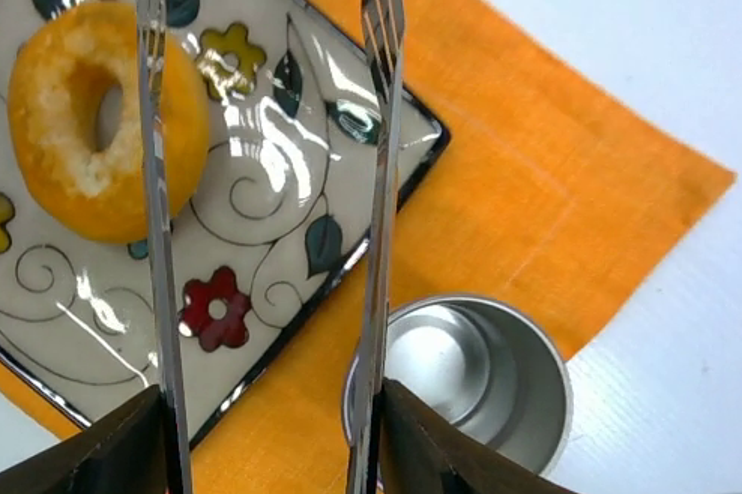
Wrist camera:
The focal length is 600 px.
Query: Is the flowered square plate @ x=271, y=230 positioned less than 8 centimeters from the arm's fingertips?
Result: nope
